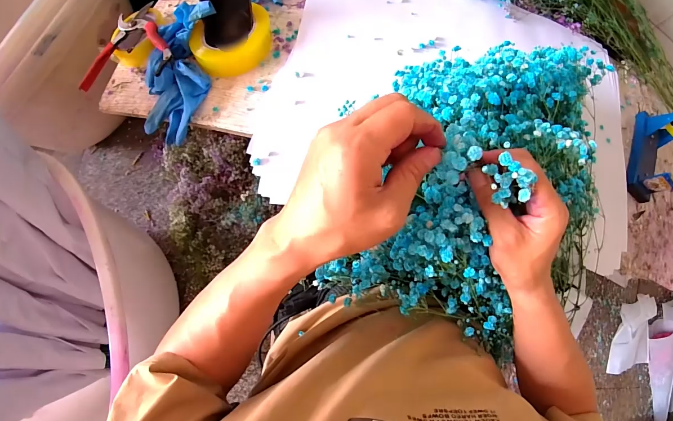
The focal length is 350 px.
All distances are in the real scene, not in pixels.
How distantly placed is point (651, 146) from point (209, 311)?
2.744ft

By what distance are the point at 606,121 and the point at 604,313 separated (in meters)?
1.07

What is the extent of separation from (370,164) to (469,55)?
42.7cm

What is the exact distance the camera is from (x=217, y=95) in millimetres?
499

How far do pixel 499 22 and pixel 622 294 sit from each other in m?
1.37

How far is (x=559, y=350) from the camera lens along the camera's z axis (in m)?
0.28

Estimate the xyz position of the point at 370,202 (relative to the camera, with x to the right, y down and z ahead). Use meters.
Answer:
(0.020, -0.005, 0.205)

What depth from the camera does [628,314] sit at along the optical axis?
105.9cm

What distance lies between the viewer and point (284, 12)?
1.732 ft

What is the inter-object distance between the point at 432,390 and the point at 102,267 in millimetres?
532

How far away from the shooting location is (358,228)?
213 mm

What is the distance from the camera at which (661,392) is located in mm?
999

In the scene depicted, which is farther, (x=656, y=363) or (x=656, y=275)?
(x=656, y=363)

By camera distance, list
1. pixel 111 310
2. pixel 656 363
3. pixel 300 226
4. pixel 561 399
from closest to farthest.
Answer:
1. pixel 300 226
2. pixel 561 399
3. pixel 111 310
4. pixel 656 363

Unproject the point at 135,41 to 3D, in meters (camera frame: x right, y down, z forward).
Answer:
(-0.340, -0.297, 0.461)

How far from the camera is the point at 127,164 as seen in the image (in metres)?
1.14

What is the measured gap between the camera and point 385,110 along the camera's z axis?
0.682ft

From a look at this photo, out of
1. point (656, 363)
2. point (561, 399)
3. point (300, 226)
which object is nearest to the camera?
point (300, 226)

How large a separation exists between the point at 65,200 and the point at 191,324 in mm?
554

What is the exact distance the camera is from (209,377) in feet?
0.88

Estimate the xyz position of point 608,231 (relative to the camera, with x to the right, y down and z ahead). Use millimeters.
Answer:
(465, 14, 464)

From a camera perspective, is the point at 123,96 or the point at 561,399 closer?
the point at 561,399
